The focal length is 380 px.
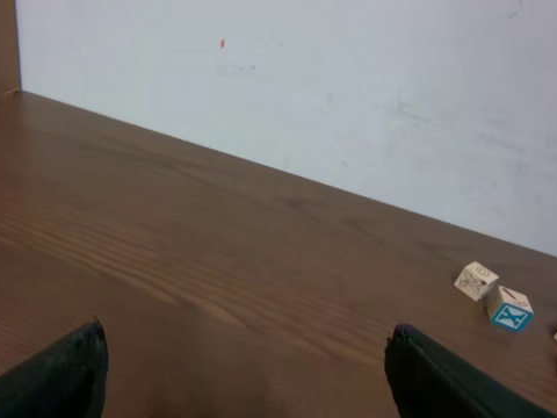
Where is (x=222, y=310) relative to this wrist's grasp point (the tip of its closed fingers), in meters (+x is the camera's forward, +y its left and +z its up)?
(0.236, 0.042, -0.056)

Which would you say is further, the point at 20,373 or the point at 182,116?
the point at 182,116

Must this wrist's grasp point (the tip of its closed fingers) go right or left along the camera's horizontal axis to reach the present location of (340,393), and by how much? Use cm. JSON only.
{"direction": "right", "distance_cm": 5.6}

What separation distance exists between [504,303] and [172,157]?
46.4 centimetres

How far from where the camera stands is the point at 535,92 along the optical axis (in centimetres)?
52.4

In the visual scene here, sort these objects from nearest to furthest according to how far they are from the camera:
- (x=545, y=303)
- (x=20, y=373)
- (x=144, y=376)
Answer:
(x=20, y=373) → (x=144, y=376) → (x=545, y=303)

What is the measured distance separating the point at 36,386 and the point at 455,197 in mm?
629

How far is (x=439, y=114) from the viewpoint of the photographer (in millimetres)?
554

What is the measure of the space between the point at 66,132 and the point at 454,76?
56.2 cm

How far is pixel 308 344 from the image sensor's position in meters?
0.327

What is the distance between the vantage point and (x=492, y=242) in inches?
23.88

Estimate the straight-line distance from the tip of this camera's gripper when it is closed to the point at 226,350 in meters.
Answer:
0.219

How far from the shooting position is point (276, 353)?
0.308m

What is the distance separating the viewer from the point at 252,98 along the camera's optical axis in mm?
585

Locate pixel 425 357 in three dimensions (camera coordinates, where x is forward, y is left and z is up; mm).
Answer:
(79, -30, -30)

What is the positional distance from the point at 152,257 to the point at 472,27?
0.487 metres

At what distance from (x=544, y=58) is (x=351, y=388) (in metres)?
0.482

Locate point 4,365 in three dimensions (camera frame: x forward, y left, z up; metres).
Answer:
(0.234, 0.182, -0.104)

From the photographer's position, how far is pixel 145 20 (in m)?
0.558

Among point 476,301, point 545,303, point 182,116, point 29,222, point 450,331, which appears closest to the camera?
point 29,222

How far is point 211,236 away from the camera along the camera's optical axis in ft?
1.378

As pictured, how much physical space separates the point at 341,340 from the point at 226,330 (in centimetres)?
10.4

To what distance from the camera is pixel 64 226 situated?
1.198 feet

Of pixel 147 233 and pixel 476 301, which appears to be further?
pixel 476 301

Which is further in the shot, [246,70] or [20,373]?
[246,70]

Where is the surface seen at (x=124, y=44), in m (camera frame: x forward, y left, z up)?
(0.579, 0.245, 0.262)

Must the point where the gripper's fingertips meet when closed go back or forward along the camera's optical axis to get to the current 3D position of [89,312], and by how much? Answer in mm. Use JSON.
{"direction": "forward", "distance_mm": 193}
